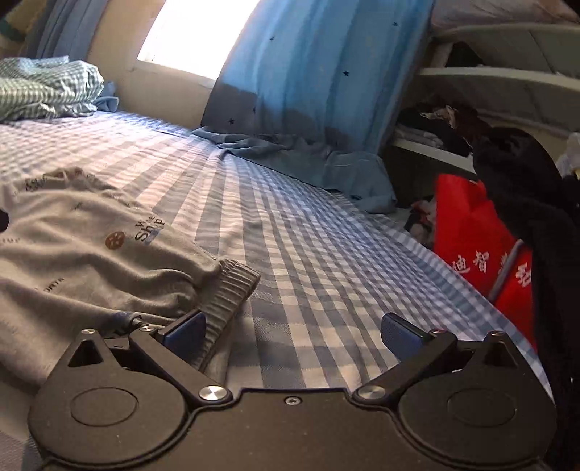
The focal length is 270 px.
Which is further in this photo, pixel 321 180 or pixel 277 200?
pixel 321 180

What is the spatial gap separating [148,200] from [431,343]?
0.35m

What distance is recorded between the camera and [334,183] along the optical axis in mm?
1098

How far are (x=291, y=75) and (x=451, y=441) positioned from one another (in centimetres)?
144.5

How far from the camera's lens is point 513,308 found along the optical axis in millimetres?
401

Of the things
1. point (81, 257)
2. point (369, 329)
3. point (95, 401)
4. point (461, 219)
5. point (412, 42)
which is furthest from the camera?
point (412, 42)

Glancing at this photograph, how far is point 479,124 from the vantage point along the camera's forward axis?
2.927ft

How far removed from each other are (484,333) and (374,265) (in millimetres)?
248

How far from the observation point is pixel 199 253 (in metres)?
0.19

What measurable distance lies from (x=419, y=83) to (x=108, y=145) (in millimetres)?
1582

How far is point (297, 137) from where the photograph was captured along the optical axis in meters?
1.29

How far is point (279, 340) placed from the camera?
197 millimetres

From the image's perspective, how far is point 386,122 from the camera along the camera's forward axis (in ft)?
3.97

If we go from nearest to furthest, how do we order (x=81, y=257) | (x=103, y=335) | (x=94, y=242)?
(x=103, y=335) → (x=81, y=257) → (x=94, y=242)

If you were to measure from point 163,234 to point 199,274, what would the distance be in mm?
52

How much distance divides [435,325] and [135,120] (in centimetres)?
122.3

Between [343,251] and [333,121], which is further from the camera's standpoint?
[333,121]

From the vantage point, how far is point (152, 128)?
85.9 centimetres

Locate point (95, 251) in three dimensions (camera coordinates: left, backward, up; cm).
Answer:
(12.9, -14.2, -0.1)

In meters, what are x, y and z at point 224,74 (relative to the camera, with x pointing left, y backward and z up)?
(0.329, -1.069, 0.841)

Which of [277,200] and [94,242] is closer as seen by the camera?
[94,242]

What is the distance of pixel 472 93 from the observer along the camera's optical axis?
102.8cm

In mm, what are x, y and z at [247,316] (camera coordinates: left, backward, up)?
(36, -205, -51)
